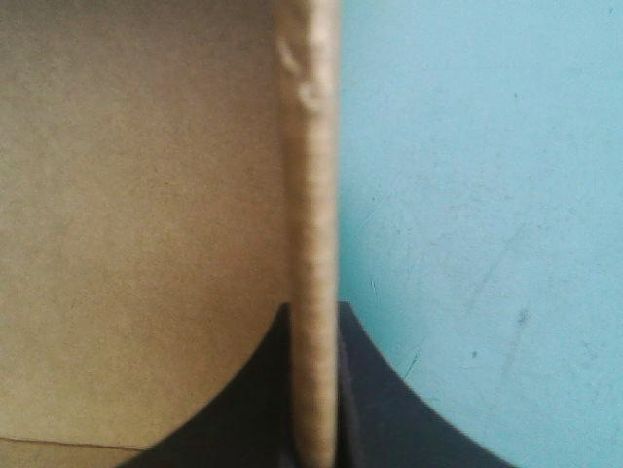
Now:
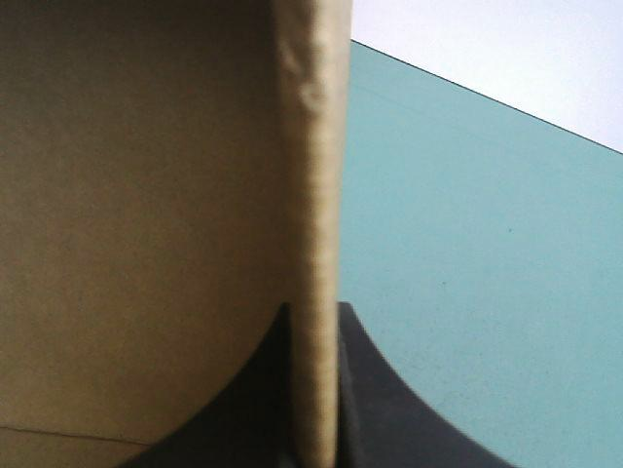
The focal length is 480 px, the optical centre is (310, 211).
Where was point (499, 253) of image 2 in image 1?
[583, 45]
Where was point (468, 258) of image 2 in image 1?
[538, 60]
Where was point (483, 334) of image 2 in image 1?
[558, 154]
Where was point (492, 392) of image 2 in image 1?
[570, 221]
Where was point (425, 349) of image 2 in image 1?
[480, 181]
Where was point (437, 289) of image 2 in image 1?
[494, 106]
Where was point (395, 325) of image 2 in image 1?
[440, 158]
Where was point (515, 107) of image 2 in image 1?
out of view
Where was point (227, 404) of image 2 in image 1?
on the gripper
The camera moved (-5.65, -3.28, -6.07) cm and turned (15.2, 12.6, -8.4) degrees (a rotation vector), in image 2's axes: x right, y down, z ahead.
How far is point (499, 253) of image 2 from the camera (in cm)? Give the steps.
Match in image 1: (583, 45)
Lens distortion: small
Without the rotation = (583, 45) rotated by (-15.2, -12.6, 8.4) degrees = (458, 216)
Shift in x = 458 - 499 = -41 px
Pixels from centre = 458 - 310 = 148 px
Depth = (focal length * move right - pixels from centre * move ahead) / shift = (480 * (-5.65) - 148 * (-6.07)) / (-41) = (-2712 - (-898.36)) / (-41) = -1813.64 / (-41) = 44.2 cm
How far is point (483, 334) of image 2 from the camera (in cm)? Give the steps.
Match in image 1: (558, 154)
Lens distortion: small
Without the rotation = (558, 154) rotated by (-15.2, -12.6, 8.4) degrees = (434, 309)
Shift in x = 434 - 483 = -49 px
Pixels from centre = 434 - 310 = 124 px
Depth = (focal length * move right - pixels from centre * move ahead) / shift = (480 * (-5.65) - 124 * (-6.07)) / (-49) = (-2712 - (-752.68)) / (-49) = -1959.32 / (-49) = 40.0 cm
